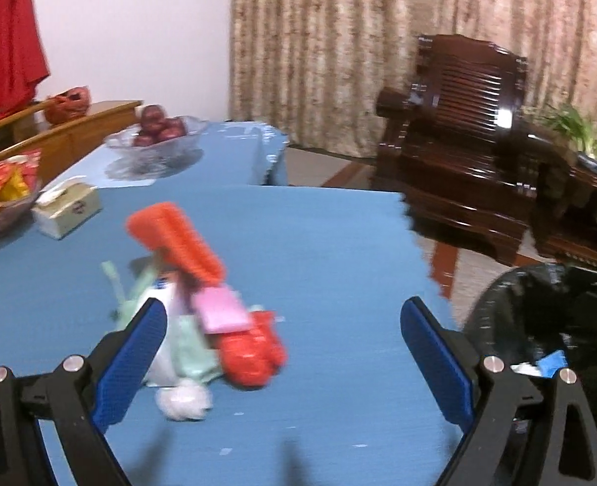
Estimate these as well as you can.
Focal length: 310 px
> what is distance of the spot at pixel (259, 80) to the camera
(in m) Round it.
The camera is 2.24 metres from the spot at pixel (259, 80).
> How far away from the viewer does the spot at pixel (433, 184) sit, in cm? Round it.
About 123 centimetres from the camera.
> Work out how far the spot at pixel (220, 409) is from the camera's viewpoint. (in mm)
231 millimetres from the camera.
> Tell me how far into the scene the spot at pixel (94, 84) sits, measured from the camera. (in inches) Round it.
Somewhere near 51 inches.
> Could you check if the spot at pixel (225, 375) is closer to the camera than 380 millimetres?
yes
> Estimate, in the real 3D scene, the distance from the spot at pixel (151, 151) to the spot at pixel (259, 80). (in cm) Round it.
Around 201 centimetres.
